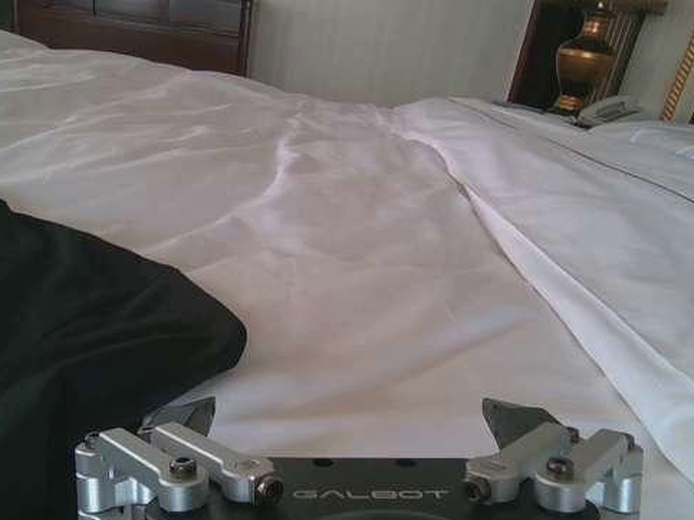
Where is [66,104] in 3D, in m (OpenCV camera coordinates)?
(-0.392, -0.218, 0.775)

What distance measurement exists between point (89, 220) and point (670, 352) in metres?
0.407

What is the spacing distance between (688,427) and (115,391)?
0.262m

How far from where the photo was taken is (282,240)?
46.2 centimetres

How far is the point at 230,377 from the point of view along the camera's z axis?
27.9 centimetres

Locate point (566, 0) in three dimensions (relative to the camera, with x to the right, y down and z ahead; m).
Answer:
(0.804, -0.950, 2.114)

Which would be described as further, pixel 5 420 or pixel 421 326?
pixel 421 326

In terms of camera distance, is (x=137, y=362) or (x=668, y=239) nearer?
(x=137, y=362)

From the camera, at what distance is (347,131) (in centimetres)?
101.2

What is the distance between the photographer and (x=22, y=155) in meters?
0.531

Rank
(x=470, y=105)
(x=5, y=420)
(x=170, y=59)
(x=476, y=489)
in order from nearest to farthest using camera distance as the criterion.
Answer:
(x=476, y=489) → (x=5, y=420) → (x=470, y=105) → (x=170, y=59)

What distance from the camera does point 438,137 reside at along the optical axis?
87.9 centimetres

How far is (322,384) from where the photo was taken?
28.3cm

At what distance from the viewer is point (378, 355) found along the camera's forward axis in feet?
1.023

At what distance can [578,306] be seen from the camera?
14.96 inches

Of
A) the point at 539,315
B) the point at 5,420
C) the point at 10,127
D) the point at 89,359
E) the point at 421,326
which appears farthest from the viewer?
the point at 10,127

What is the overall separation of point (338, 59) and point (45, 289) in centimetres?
314.7

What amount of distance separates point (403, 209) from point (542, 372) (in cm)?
27.7

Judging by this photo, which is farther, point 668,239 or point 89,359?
point 668,239

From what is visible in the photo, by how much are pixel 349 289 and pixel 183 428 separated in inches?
9.29

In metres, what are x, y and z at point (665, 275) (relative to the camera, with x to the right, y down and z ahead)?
(0.221, 0.011, 0.397)

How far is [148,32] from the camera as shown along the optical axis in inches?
105.29

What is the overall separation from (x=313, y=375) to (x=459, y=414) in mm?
75
